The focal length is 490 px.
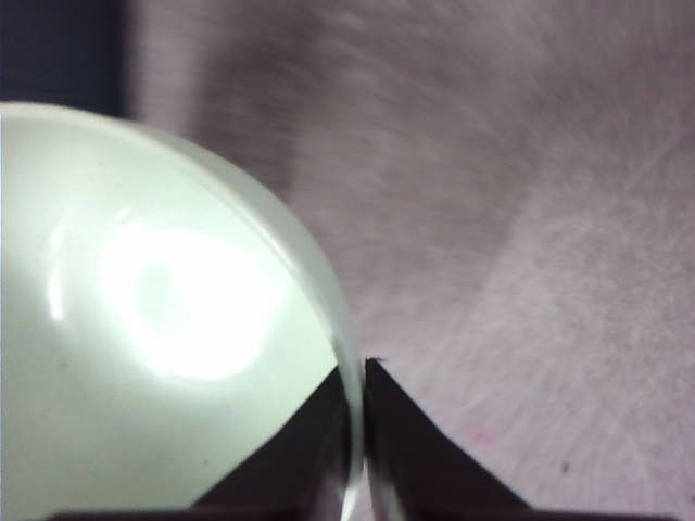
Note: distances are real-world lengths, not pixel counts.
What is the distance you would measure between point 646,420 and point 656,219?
8.3 cm

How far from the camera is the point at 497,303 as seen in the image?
201 millimetres

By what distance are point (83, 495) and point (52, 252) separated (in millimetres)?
72

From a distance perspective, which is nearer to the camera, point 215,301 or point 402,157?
point 215,301

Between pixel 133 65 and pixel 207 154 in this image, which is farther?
pixel 133 65

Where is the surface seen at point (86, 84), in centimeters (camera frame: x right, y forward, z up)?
(-11.5, 20.9, 7.4)

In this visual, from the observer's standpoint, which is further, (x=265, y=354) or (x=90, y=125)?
(x=265, y=354)

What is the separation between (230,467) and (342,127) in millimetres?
129

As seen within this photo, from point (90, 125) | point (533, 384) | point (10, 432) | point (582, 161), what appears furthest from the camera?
point (533, 384)

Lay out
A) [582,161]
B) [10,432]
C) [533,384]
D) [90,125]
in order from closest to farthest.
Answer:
1. [90,125]
2. [10,432]
3. [582,161]
4. [533,384]

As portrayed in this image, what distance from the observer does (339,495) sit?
0.094 m

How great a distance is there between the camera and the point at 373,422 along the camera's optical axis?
97mm

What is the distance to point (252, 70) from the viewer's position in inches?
7.78

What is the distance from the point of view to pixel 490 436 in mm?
216

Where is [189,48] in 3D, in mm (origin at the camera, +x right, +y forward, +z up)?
(-68, 200, 86)

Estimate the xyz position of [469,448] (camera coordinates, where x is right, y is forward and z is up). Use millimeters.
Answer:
(50, 219, -84)

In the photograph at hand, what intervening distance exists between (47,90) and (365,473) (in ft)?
0.738

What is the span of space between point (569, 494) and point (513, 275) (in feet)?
0.336

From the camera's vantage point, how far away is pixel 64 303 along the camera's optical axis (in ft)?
0.503

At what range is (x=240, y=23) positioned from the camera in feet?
0.636

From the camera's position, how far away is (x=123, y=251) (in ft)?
0.498

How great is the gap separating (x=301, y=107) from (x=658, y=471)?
210mm

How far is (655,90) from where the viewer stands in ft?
0.563
